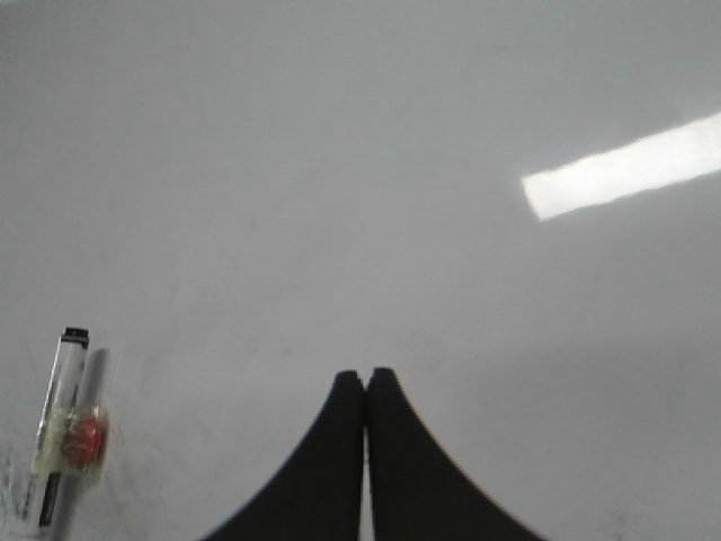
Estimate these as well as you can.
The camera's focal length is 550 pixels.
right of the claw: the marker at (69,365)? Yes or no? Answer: no
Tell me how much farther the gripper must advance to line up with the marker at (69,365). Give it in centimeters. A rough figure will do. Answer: 20cm
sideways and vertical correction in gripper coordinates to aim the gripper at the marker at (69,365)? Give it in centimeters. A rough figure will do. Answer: 18cm to the left, 11cm down
